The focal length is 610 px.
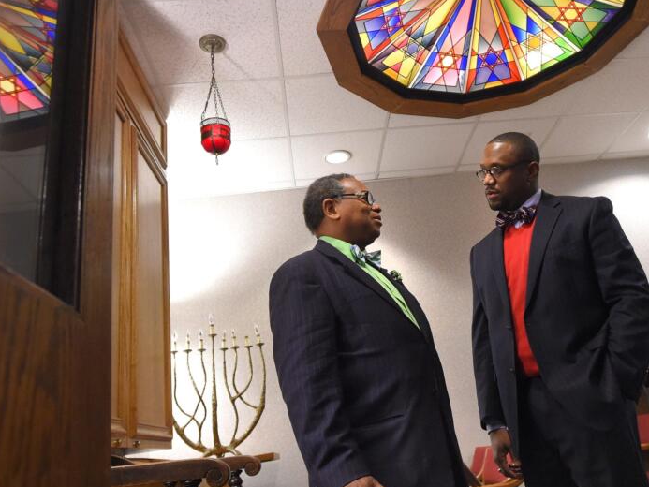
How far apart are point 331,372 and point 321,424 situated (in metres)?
0.11

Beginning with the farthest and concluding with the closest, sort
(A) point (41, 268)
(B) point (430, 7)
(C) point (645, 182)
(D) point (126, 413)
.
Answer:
(C) point (645, 182)
(B) point (430, 7)
(D) point (126, 413)
(A) point (41, 268)

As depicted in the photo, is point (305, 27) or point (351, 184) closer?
point (351, 184)

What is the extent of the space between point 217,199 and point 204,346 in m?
1.17

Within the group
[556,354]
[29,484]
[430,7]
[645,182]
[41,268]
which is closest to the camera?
[29,484]

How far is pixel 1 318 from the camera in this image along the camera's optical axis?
0.41 metres

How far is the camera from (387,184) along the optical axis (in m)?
5.05

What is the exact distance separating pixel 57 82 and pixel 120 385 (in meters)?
2.17

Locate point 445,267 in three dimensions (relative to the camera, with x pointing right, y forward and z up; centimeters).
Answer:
(96, 480, -19)

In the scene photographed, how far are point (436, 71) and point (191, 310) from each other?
246 centimetres

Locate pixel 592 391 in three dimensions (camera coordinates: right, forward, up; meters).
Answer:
(0.62, 1.40, -0.34)

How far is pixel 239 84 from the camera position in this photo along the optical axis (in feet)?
11.6

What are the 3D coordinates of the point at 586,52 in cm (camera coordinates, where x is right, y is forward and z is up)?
(159, 355, 115)

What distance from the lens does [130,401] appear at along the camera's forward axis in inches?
106

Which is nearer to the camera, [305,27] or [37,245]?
[37,245]

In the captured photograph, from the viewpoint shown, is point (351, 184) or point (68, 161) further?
point (351, 184)

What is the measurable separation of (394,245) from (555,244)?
3253mm

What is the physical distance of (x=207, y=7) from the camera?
9.51ft

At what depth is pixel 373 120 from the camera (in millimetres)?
4087

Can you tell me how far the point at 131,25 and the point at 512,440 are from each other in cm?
253

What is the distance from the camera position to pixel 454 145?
454cm

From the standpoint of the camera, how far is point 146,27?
9.84 feet

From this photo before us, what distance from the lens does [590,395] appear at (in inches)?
55.0
